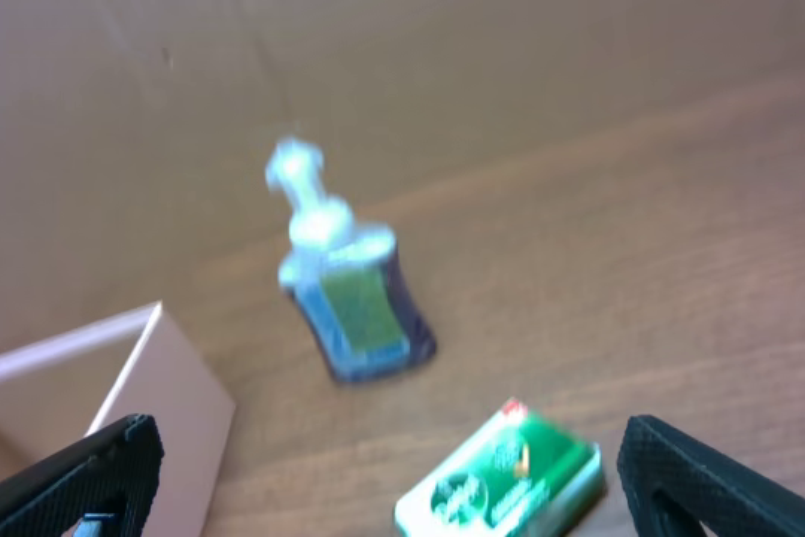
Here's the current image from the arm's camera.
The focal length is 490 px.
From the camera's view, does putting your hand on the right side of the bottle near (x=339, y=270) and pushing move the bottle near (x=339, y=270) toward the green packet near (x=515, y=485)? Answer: No.
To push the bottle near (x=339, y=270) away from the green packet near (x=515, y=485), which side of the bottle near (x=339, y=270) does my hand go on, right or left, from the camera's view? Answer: Right.
